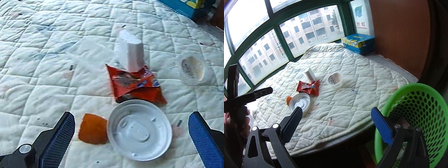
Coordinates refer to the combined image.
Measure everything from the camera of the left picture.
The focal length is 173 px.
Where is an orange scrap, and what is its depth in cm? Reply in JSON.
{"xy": [92, 128], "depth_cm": 22.3}
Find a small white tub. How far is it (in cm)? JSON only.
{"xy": [192, 67], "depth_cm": 33.4}
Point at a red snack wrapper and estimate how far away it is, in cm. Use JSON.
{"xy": [135, 84], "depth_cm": 27.3}
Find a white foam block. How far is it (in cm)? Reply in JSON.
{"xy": [129, 50], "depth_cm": 28.9}
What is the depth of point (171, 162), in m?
0.225
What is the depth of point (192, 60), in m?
0.336
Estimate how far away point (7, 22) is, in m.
0.362
